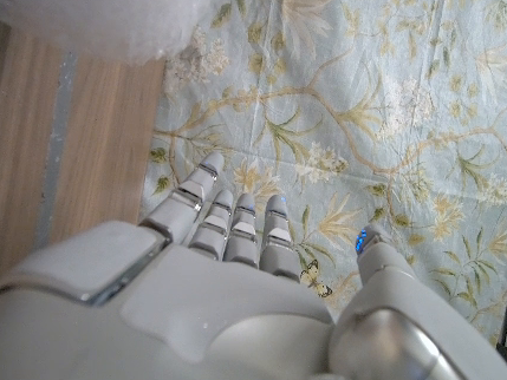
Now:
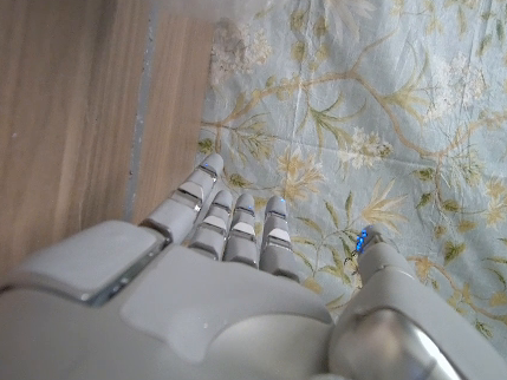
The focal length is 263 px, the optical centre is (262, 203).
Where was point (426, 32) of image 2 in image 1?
[379, 53]
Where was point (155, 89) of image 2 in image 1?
[80, 102]
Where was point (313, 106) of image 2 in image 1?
[271, 119]
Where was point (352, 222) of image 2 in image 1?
[309, 235]
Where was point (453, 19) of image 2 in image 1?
[404, 43]
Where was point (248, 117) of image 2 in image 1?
[204, 127]
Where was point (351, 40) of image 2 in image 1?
[308, 56]
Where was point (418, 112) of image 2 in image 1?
[372, 130]
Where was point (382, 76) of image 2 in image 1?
[337, 93]
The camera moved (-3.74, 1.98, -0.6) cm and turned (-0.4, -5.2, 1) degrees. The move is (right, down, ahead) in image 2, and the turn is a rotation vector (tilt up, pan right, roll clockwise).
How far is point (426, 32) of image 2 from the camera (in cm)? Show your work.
In image 1: (379, 53)
Lens distortion: small, but non-square pixels can throw off triangulation
Depth ≈ 48.2 cm
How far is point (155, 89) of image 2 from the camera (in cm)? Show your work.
In image 1: (80, 102)
Lens distortion: small, but non-square pixels can throw off triangulation
Depth ≈ 25.0 cm
